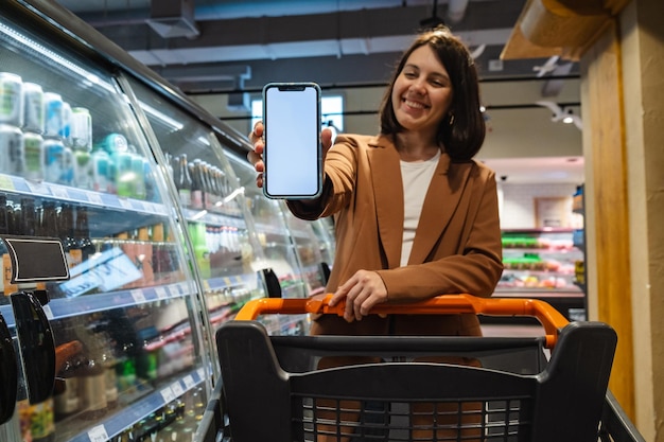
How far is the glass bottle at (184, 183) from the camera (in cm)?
300.2
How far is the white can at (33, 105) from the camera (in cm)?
176.4
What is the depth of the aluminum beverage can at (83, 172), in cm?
208.2
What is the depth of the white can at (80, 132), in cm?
201.8
